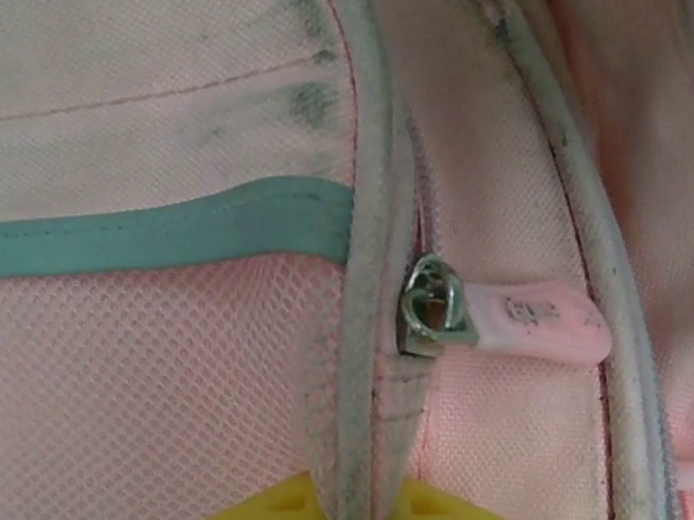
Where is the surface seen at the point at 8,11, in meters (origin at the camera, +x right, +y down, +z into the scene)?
(-0.059, -0.043, 0.108)

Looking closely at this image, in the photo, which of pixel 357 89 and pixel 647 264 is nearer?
pixel 357 89

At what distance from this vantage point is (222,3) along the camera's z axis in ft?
0.323

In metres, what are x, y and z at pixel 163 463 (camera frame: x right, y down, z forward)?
(-0.028, 0.031, 0.092)

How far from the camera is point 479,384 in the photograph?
0.290 ft

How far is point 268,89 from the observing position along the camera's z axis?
95 mm

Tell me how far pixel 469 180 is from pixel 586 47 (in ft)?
0.135

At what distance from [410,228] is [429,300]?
0.033 ft

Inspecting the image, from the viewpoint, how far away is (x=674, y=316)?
0.338 ft

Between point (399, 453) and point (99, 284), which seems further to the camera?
point (99, 284)

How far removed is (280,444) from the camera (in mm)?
89

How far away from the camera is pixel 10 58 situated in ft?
0.356

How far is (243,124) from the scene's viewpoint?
3.76 inches

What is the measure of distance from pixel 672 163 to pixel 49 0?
0.110 metres

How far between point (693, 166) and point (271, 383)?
0.255 ft

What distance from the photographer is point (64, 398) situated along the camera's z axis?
9.7cm

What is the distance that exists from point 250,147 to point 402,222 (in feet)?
0.093

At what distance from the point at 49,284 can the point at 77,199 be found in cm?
1.5

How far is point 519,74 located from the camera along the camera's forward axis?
0.110m

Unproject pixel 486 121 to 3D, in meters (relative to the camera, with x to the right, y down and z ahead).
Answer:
(0.024, -0.023, 0.104)

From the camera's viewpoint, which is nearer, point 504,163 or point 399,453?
point 399,453
